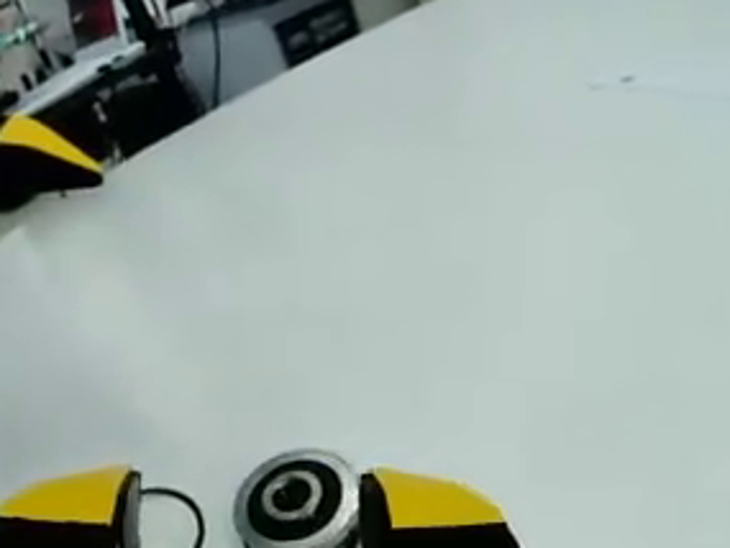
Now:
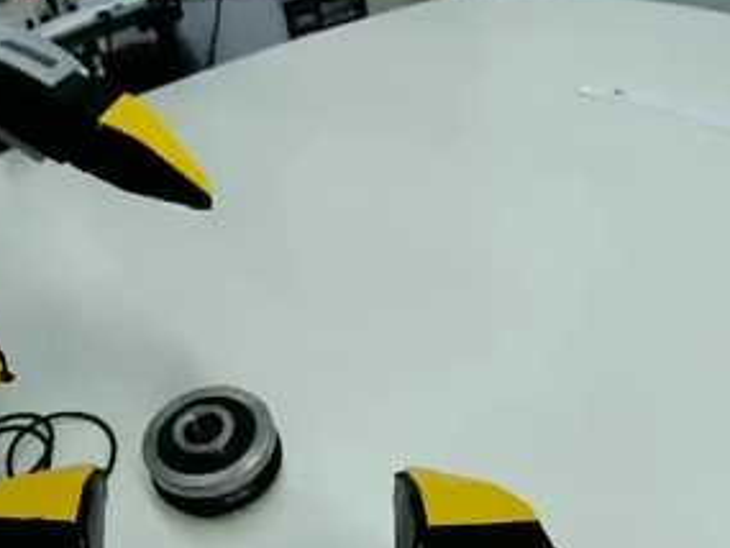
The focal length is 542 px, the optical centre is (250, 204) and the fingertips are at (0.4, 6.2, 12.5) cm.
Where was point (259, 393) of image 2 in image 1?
[335, 449]
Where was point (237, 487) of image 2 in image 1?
[332, 547]
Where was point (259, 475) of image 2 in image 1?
[351, 531]
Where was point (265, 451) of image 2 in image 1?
[353, 508]
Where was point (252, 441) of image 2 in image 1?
[340, 501]
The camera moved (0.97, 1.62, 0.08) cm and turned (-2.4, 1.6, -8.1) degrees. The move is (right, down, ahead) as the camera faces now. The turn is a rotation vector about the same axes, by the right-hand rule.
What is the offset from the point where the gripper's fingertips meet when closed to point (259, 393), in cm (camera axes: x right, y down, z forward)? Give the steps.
Same point in image 1: (335, 449)
Lens distortion: too large to triangulate
Estimated depth ≈ 18.9 cm
Right of the camera ≈ 0.3 cm
Down from the camera ≈ 6.9 cm
From the fingertips = (right, down, depth) − fingertips = (0.3, 6.9, 18.9) − (0.4, 6.2, 12.5) = (-0.1, 0.7, 6.4) cm
Would closing now pinch that exact spot? no
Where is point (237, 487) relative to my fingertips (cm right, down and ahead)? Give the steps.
Same point in image 1: (332, 547)
Lens distortion: too large to triangulate
Estimated depth ≈ 13.8 cm
Right of the camera ≈ -0.4 cm
Down from the camera ≈ 8.0 cm
From the fingertips = (right, down, depth) − fingertips = (-0.4, 8.0, 13.8) − (0.4, 6.2, 12.5) = (-0.8, 1.8, 1.3) cm
Would closing now pinch that exact spot? maybe
